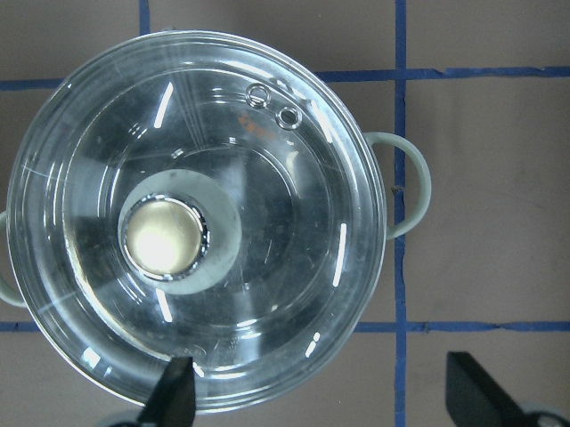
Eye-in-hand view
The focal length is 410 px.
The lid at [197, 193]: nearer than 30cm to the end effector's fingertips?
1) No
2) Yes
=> 2)
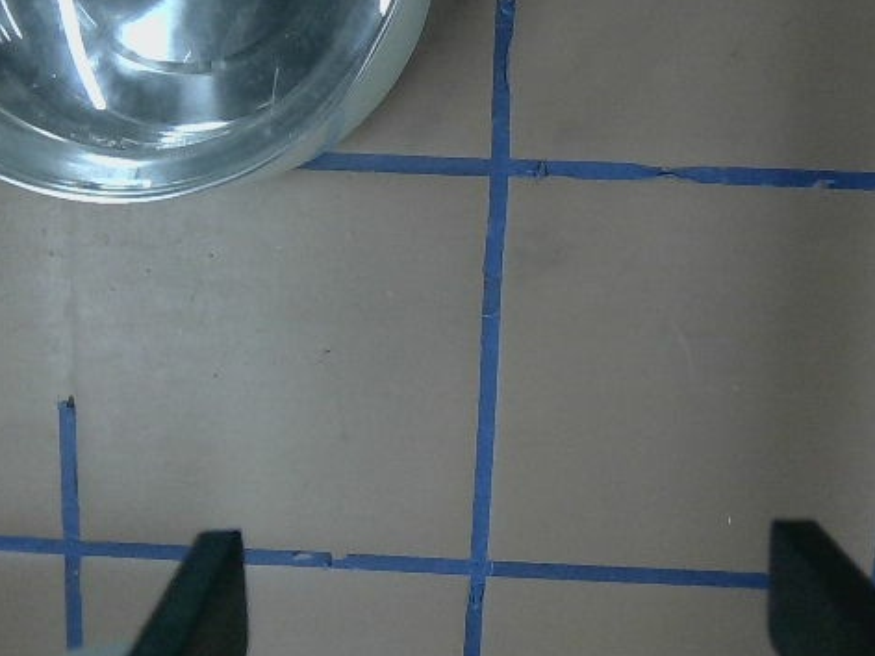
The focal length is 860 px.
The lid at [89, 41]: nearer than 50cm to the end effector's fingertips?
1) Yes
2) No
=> 1)
